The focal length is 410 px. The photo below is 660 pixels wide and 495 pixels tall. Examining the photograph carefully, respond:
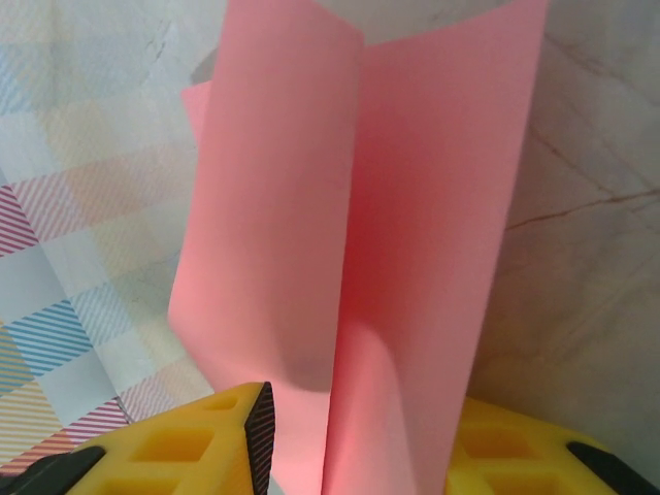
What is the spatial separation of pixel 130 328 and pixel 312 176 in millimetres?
295

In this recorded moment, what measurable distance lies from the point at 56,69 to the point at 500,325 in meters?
0.22

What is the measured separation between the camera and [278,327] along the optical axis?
93 millimetres

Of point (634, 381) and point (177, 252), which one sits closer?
point (634, 381)

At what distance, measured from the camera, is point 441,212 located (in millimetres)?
61

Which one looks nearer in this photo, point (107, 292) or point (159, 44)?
point (159, 44)

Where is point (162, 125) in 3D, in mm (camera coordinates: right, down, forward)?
(-54, -41, 135)

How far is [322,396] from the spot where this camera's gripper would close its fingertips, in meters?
0.006

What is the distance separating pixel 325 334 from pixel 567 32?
0.07 m

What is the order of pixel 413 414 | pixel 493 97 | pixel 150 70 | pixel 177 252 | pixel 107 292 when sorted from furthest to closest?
pixel 107 292 > pixel 177 252 > pixel 150 70 > pixel 413 414 > pixel 493 97

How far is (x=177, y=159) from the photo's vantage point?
0.449 feet

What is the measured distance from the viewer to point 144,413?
17.92 inches

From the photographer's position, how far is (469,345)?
6.8 centimetres

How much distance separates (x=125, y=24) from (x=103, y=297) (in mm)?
275

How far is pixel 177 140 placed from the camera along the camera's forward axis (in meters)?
0.13

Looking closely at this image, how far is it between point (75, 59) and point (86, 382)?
57.6 cm

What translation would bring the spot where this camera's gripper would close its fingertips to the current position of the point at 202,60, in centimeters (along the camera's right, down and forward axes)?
(-3.3, -8.4, 1.1)

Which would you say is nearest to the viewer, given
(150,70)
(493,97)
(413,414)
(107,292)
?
(493,97)

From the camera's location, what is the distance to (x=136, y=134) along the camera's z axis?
0.503 ft

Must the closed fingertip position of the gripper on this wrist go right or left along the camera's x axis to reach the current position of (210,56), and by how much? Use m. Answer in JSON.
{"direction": "left", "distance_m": 0.030}

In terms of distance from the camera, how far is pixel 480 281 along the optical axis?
6.3cm

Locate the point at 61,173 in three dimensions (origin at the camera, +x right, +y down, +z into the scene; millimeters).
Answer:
(-178, -51, 271)

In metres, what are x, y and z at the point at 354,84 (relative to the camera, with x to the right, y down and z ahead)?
(0.005, -0.026, 0.064)

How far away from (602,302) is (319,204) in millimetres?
47

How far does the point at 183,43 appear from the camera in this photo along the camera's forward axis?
0.11 m

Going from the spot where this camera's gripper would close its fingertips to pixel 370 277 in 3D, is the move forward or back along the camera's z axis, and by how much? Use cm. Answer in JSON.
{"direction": "back", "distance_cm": 1.8}

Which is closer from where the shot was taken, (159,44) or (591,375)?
(591,375)
